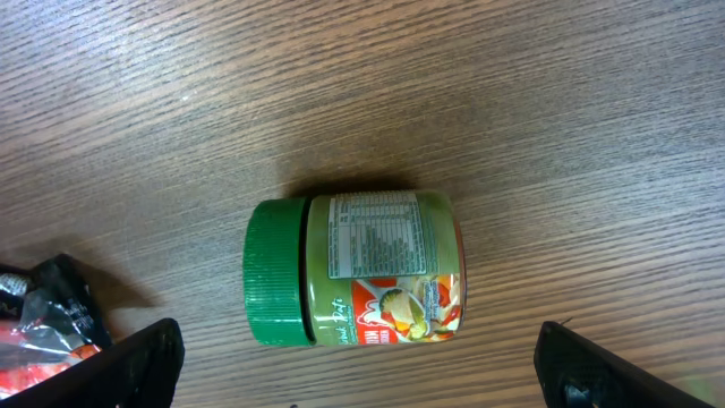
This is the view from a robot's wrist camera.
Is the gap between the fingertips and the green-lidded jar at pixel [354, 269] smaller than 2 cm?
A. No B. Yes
A
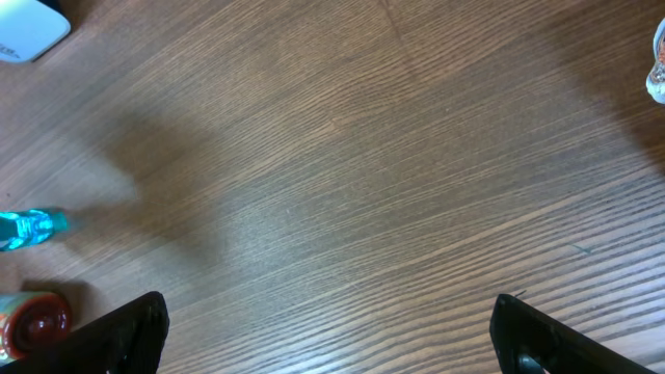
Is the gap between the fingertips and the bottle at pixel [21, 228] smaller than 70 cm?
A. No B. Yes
B
